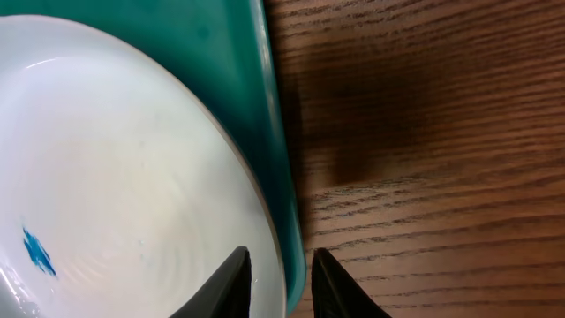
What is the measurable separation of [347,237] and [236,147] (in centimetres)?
6.1

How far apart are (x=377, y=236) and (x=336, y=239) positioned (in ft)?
0.056

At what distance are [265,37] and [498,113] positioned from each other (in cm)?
8.3

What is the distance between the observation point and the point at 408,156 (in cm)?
10.5

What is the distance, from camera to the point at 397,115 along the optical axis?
101mm

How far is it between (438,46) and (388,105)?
0.023 m

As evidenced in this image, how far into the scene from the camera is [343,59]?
0.325 feet

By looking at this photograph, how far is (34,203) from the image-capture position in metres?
0.143

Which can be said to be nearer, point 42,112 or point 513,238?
point 513,238

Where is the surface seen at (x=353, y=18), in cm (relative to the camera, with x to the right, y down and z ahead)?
(2.4, -4.6, 9.4)

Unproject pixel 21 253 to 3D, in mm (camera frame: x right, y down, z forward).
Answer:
(-140, 52, 154)

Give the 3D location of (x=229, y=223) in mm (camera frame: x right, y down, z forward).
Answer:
(-22, 28, 122)

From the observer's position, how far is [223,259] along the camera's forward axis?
0.127 m

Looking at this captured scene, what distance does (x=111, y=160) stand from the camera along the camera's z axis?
12.6cm

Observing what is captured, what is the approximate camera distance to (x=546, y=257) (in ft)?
0.350

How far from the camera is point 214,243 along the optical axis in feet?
0.415

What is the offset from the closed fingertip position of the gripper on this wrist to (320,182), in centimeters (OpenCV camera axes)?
(1.7, -2.5, 2.2)

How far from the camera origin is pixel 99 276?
14.7cm

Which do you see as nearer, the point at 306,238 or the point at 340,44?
the point at 340,44

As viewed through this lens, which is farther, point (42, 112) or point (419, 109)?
point (42, 112)

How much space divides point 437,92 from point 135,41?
11.2 centimetres

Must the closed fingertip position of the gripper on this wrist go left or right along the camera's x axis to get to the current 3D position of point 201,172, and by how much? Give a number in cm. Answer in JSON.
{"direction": "left", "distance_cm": 3.2}

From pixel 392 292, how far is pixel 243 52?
0.120 meters

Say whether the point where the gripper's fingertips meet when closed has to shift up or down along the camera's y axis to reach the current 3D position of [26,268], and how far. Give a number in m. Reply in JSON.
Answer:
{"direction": "down", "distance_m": 0.026}

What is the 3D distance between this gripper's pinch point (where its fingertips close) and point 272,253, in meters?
0.025
